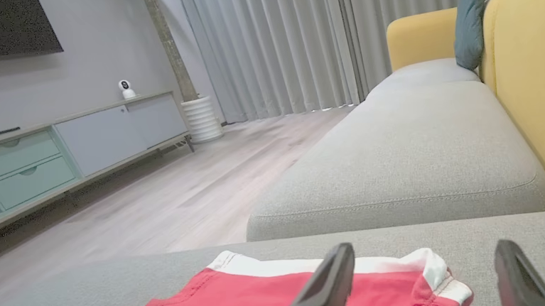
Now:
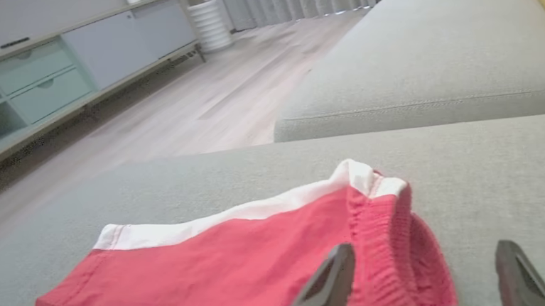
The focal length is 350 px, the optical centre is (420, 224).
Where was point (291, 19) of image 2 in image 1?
[280, 114]
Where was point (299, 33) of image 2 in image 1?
[287, 126]
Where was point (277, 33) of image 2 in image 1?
[266, 126]
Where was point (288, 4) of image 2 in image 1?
[278, 101]
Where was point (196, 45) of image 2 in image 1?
[186, 136]
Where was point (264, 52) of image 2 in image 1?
[252, 144]
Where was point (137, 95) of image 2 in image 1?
[121, 182]
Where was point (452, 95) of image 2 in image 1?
[421, 194]
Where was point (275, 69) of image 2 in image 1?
[261, 160]
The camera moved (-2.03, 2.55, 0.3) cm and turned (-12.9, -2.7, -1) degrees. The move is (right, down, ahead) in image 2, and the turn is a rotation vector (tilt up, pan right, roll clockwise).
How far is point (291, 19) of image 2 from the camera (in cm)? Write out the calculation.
Same point in image 1: (280, 114)
Lens distortion: small
Corrected for the turn = (280, 114) rotated by (12.9, 2.7, 1) degrees = (288, 20)
Shift in x = 288 − 291 = -3 px, too small to triangulate
Estimated depth ≈ 346.9 cm
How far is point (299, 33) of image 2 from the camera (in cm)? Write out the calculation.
Same point in image 1: (287, 126)
Lens distortion: small
Corrected for the turn = (287, 126) rotated by (12.9, 2.7, 1) degrees = (296, 34)
Shift in x = 296 − 299 = -3 px, too small to triangulate
Estimated depth ≈ 293.6 cm
